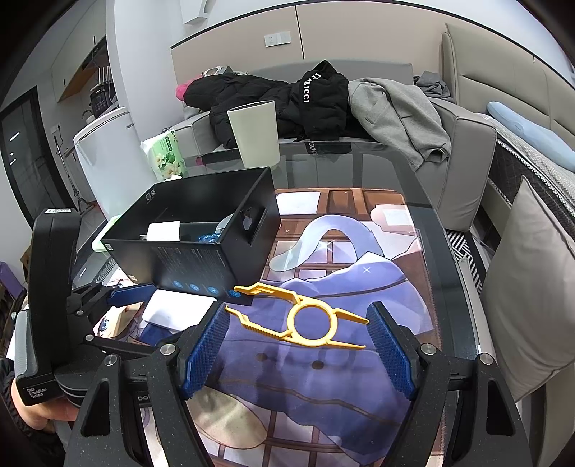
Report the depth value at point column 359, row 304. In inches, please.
Roughly 6.8in.
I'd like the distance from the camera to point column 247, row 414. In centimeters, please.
Point column 247, row 414 sits about 11.6cm away.
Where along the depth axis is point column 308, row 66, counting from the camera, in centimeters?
Depth: 98.3cm.
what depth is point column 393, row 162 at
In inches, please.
Around 14.7in.
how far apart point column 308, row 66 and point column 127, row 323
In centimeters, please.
Around 144.1cm.
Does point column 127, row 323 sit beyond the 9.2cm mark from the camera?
Yes.
